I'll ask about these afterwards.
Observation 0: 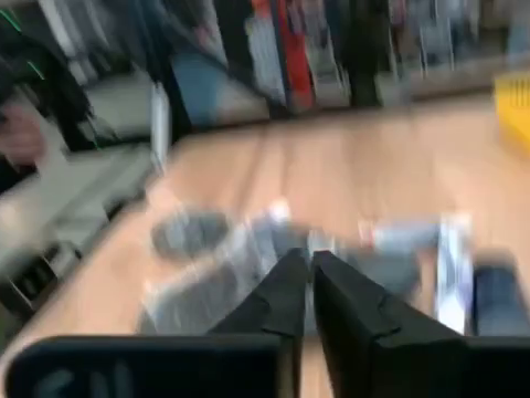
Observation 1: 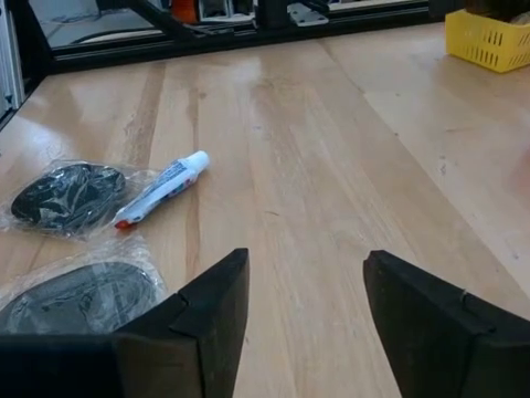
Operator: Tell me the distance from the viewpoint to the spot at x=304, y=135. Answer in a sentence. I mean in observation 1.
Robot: The depth is 35.0 cm.
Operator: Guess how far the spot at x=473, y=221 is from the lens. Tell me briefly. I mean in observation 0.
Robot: Roughly 33.1 cm.
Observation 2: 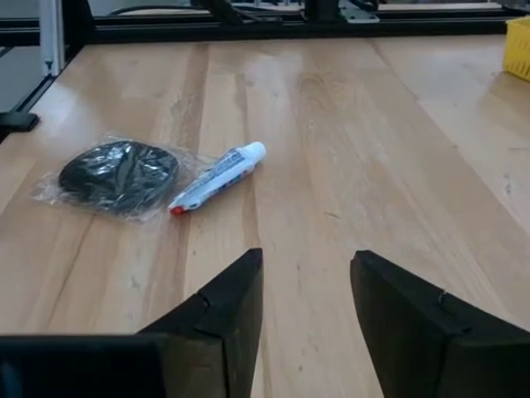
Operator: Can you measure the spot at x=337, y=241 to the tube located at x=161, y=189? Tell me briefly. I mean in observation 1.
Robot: Best guess: 13.8 cm.
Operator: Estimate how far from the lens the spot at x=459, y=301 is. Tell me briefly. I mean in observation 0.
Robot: 23.8 cm from the camera.
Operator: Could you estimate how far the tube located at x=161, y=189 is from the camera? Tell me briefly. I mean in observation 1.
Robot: 27.6 cm from the camera.
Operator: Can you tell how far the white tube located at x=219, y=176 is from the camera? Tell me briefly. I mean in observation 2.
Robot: 26.4 cm, roughly.
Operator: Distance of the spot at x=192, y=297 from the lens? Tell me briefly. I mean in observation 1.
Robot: Somewhere near 7.3 cm.
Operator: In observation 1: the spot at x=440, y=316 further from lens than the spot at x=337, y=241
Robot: no
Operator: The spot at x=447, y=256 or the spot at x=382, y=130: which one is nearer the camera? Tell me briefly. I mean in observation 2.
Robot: the spot at x=447, y=256
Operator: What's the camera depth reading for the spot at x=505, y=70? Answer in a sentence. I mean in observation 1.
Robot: The camera is 40.7 cm from the spot at x=505, y=70.
